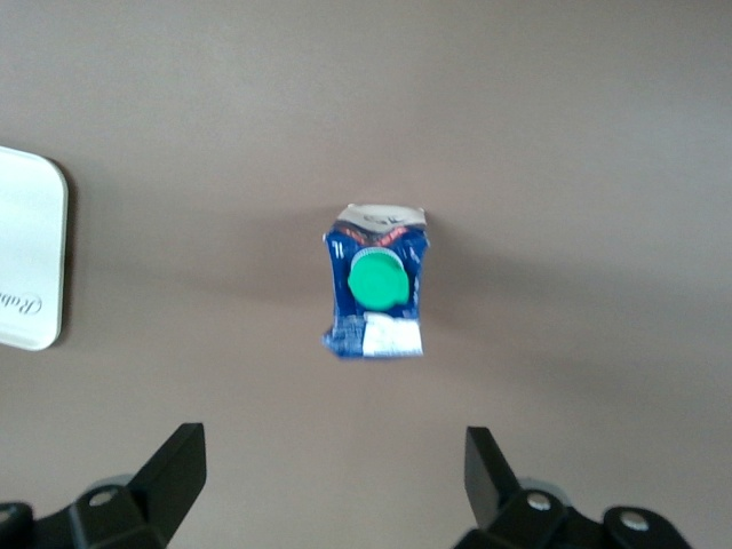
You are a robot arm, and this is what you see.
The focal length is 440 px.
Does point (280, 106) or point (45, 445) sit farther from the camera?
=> I'd go with point (45, 445).
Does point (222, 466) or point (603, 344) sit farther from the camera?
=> I'd go with point (222, 466).
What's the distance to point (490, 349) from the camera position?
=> 18.4 inches, roughly.
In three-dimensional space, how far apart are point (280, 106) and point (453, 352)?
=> Around 12.0 inches, point to point.
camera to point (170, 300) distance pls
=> Estimated at 19.2 inches.
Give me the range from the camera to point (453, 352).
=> About 18.6 inches from the camera.
